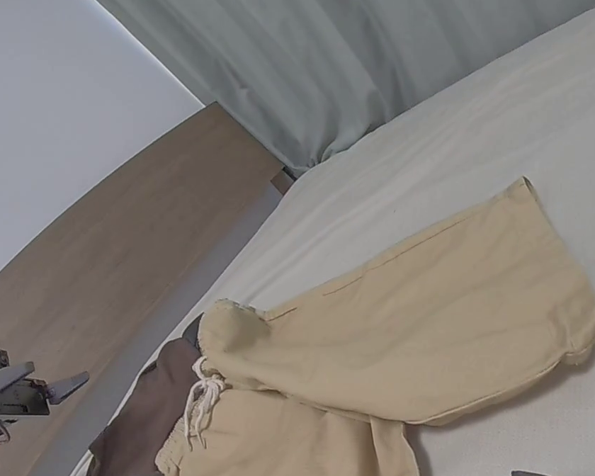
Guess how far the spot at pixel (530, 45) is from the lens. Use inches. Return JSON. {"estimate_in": 30.5}
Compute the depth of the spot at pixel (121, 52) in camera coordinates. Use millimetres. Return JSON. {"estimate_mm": 1377}
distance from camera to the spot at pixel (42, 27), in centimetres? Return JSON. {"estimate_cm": 121.1}
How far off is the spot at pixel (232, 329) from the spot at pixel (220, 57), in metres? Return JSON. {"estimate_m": 1.244}
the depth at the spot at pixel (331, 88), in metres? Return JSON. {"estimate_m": 1.241}
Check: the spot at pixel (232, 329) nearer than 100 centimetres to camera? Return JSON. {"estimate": true}
